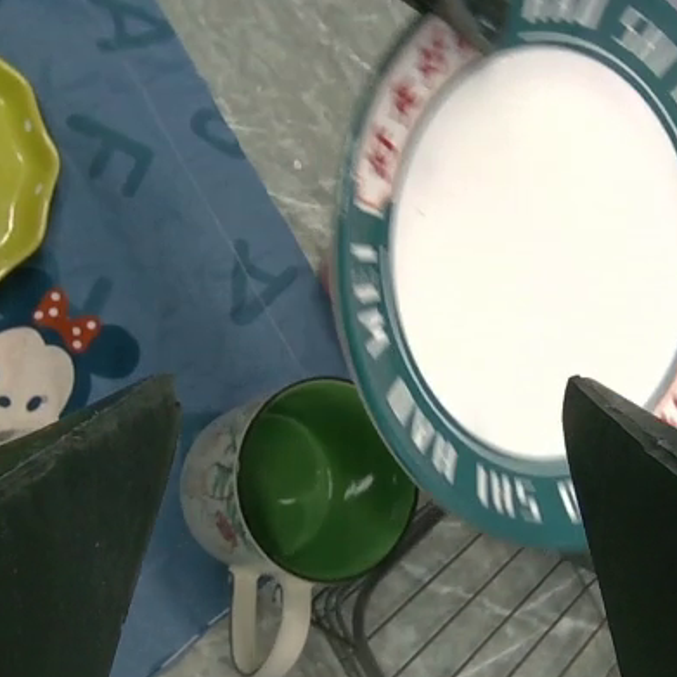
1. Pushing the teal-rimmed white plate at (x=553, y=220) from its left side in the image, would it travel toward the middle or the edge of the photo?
the edge
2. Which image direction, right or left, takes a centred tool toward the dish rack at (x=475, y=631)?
right
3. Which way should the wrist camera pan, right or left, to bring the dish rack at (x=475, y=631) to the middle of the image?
right
